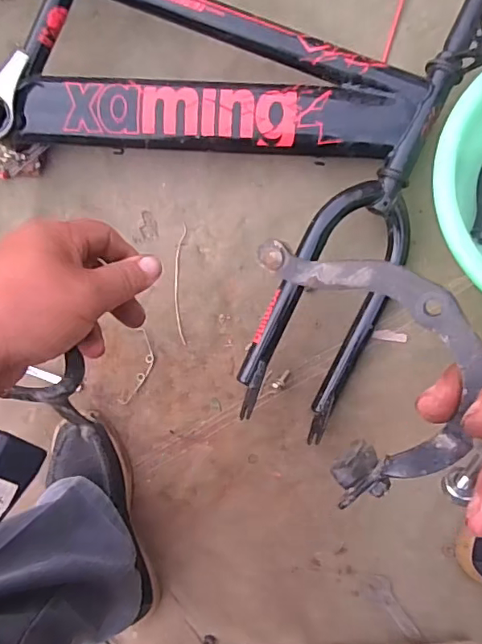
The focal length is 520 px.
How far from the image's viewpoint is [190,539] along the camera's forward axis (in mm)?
677

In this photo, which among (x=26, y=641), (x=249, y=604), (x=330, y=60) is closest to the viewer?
(x=26, y=641)

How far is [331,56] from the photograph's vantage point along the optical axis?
599 millimetres

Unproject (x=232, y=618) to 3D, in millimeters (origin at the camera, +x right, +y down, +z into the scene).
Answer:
(-10, 384, 661)

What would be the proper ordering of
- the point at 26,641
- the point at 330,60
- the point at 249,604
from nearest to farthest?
1. the point at 26,641
2. the point at 330,60
3. the point at 249,604

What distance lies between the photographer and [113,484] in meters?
0.64

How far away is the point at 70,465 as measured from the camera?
64.1cm

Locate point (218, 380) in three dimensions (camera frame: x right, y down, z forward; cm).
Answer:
(-2.9, 7.7, 67.7)

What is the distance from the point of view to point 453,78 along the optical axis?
59.9 cm

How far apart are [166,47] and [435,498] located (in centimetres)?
66.6

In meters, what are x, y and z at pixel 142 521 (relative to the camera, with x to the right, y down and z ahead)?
(-0.131, 0.264, 0.682)

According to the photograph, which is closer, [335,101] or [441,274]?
[335,101]

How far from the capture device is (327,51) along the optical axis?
1.963 ft

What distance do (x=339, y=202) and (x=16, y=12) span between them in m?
0.50

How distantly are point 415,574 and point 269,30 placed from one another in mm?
669

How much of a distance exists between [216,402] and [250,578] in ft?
0.76

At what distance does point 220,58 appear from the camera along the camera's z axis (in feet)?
2.25

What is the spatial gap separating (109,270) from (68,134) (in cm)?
38.6

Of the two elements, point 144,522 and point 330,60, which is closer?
point 330,60

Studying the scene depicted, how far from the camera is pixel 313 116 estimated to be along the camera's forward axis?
23.78 inches

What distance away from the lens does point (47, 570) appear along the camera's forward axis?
0.46 metres

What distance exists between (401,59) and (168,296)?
1.348 ft
